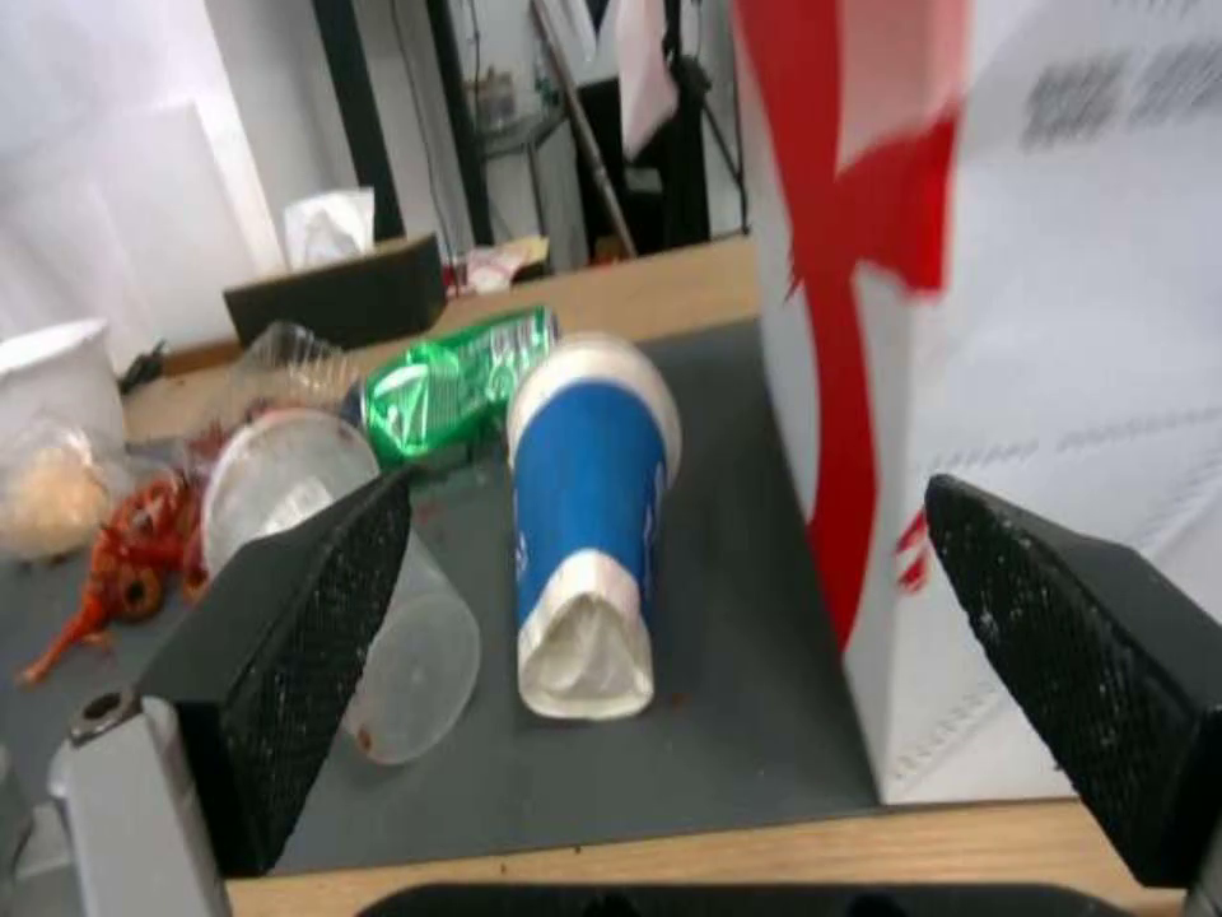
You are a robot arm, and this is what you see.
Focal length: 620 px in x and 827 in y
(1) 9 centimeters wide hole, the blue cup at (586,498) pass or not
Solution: Yes
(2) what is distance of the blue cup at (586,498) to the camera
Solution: Roughly 0.258 meters
